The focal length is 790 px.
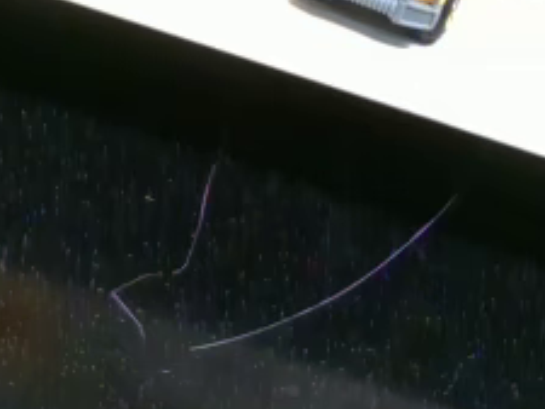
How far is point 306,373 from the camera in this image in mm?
294

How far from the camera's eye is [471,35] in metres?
0.342

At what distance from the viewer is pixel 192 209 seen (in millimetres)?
348

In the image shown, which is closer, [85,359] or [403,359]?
[85,359]

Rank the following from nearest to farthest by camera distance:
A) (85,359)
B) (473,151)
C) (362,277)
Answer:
1. (85,359)
2. (362,277)
3. (473,151)

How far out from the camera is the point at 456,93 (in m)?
0.297

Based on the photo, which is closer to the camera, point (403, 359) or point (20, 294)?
point (20, 294)

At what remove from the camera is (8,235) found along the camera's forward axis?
1.011 feet

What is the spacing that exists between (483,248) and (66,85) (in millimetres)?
223

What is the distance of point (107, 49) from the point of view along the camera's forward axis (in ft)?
1.429

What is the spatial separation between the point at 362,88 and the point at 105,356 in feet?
0.444

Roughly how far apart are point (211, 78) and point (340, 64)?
6.09 inches

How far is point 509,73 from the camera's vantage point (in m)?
0.321

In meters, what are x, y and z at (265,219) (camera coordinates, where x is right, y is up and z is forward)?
(-0.004, -0.007, 0.356)

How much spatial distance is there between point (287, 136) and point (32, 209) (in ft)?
0.473

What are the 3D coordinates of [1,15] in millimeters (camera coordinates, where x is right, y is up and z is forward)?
(-153, 106, 437)

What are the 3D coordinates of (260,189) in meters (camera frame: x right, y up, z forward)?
(-0.006, 0.007, 0.372)

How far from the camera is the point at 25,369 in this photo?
0.263m

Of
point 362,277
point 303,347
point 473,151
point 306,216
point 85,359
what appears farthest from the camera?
point 473,151

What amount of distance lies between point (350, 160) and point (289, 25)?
11.7 cm

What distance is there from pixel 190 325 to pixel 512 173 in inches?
8.74

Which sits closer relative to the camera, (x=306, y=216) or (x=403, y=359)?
(x=403, y=359)

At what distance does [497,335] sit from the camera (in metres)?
0.336
